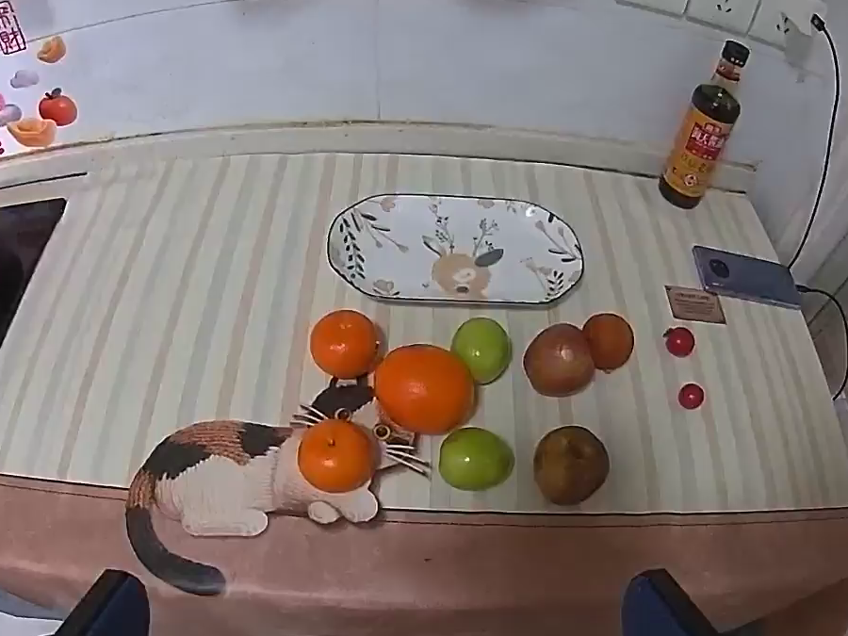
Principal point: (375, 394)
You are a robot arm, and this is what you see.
Suppose the camera sits at the origin with axes x forward, y left, z up. Where, in centimeters, is the green apple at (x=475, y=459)?
(46.5, -7.5, -4.5)
Using the camera axes x forward, y left, z up, what are the x, y, z coordinates of the sauce bottle in centimeters?
(54.9, -39.2, 34.2)
